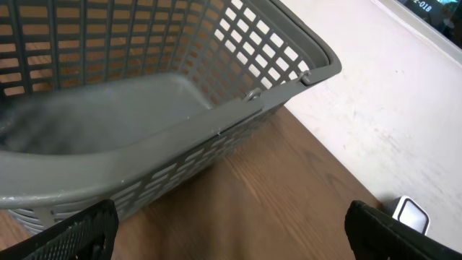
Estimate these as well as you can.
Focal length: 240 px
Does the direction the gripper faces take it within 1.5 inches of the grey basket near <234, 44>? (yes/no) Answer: yes
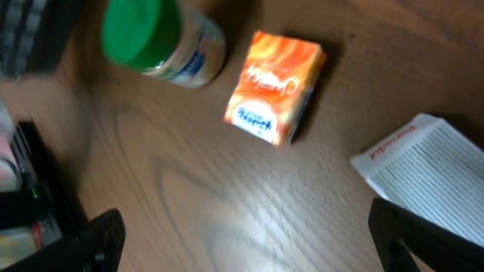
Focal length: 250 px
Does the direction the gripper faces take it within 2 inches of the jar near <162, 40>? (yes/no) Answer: no
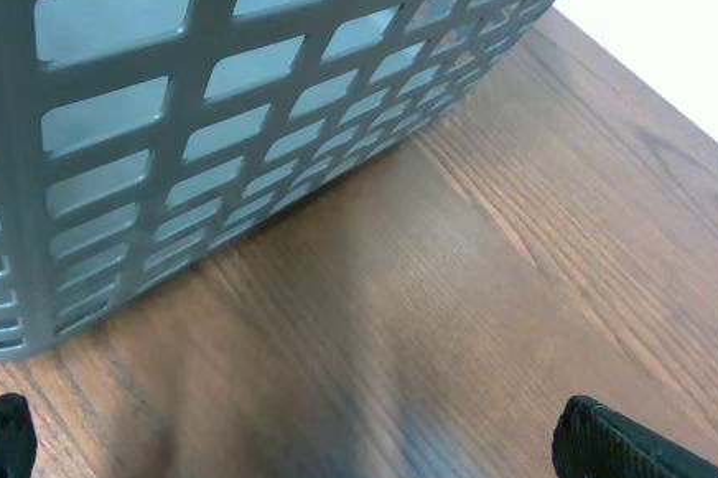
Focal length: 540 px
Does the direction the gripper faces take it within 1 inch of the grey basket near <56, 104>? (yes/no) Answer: no
